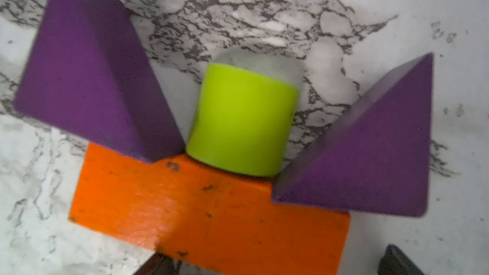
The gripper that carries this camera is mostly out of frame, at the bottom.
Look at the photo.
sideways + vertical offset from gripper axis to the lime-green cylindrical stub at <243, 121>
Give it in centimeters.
left: 1 cm, then up: 5 cm
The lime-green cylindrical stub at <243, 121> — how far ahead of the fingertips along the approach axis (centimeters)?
around 1 cm
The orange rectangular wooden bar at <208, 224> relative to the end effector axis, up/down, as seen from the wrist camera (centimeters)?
up: 2 cm
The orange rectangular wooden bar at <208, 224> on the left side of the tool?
yes
